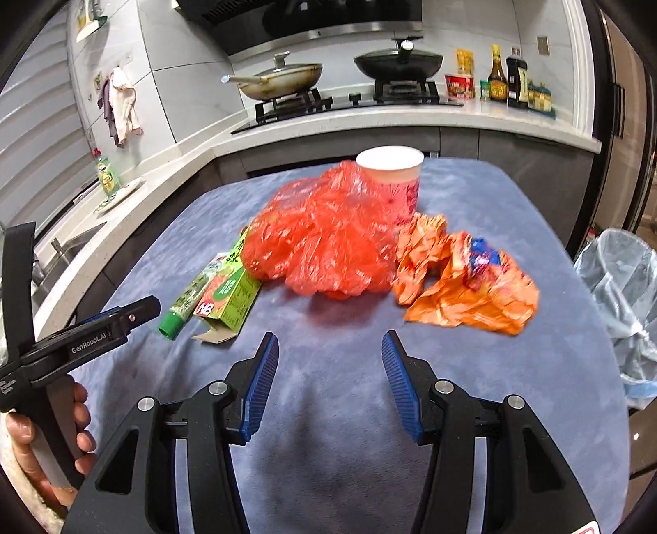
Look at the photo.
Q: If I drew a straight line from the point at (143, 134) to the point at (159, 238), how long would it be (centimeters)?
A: approx. 55.8 centimeters
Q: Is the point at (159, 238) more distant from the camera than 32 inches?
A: no
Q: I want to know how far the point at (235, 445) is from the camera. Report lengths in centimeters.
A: approx. 14.6 centimeters
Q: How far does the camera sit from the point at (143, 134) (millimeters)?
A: approx. 619 millimeters
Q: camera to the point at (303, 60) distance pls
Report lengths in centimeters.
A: approx. 85.2 centimeters
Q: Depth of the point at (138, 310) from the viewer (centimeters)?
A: approx. 15.5 centimeters
